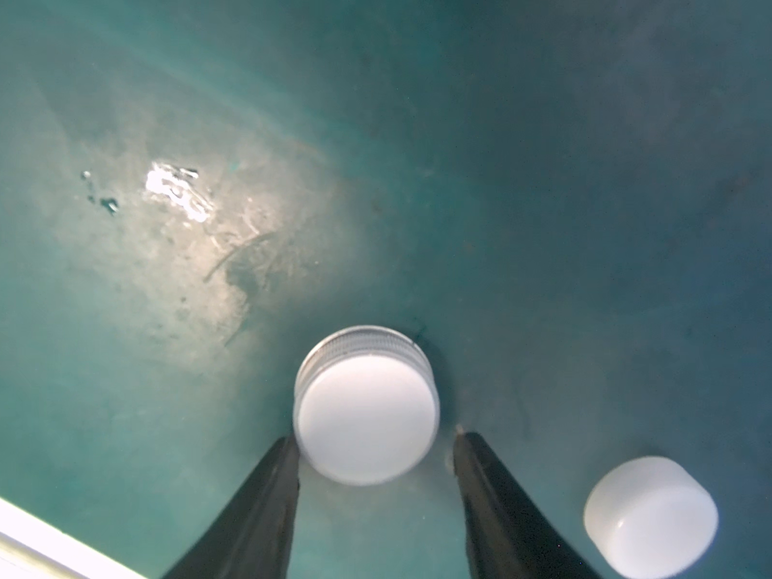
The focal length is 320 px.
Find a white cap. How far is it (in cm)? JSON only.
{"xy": [366, 399], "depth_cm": 8.4}
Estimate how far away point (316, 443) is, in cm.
8.5
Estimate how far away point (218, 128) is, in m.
0.076
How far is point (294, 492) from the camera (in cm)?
9.2
